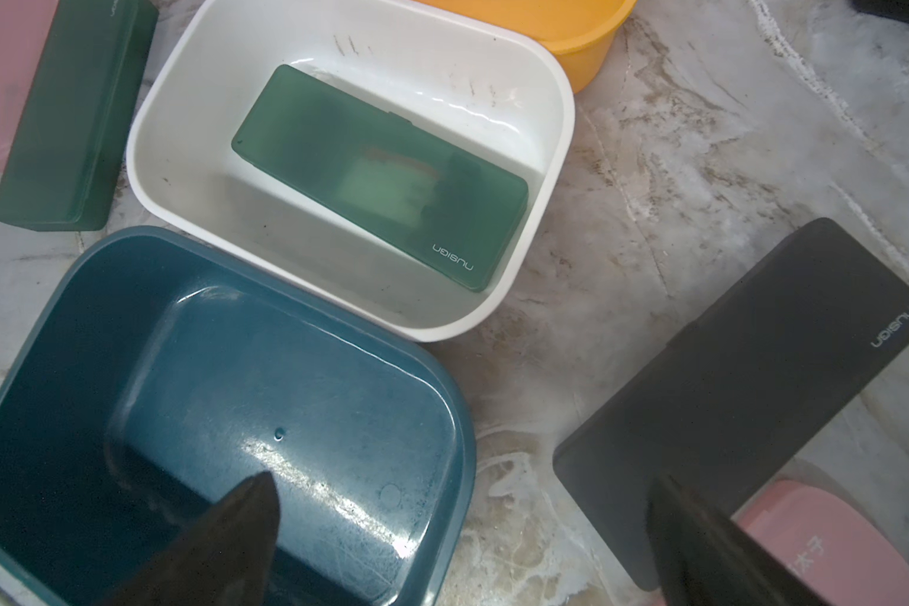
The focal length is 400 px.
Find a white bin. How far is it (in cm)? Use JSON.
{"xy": [446, 70], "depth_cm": 25.6}
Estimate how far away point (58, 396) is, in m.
0.23
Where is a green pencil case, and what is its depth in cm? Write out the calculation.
Position in the image: (442, 203)
Edge pixels: (354, 222), (410, 122)
Apparent size = √((410 - 354)² + (222 - 122)²) = 115 px
Real size ≈ 7.0 cm
Distance from the camera = focal length × real size / apparent size = 400 × 7.0 / 115 = 24.3 cm
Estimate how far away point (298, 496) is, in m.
0.24
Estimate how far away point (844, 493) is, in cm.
20.7
